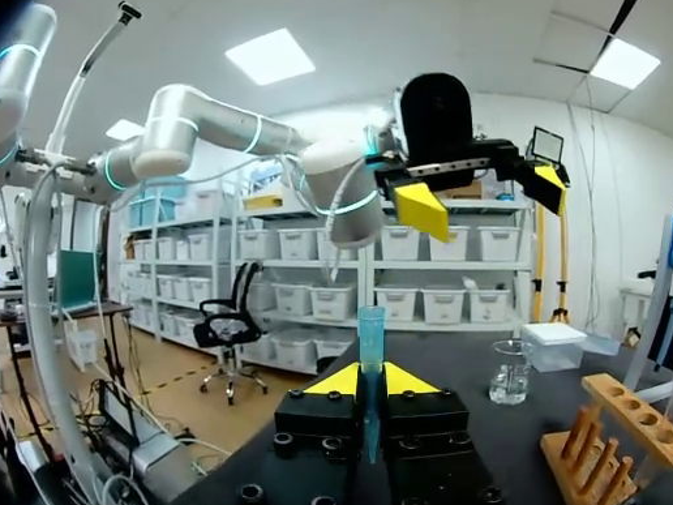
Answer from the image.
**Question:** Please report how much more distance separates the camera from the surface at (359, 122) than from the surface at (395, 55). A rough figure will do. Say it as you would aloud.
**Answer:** Sixty-three centimetres.

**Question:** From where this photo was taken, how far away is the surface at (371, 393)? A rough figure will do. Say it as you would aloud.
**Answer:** Eleven centimetres.

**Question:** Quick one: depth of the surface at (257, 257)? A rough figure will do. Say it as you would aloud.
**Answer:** Two hundred sixteen centimetres.

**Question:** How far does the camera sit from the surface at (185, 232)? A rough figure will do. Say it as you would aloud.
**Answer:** Three hundred four centimetres.

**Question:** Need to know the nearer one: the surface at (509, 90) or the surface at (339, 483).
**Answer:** The surface at (339, 483).

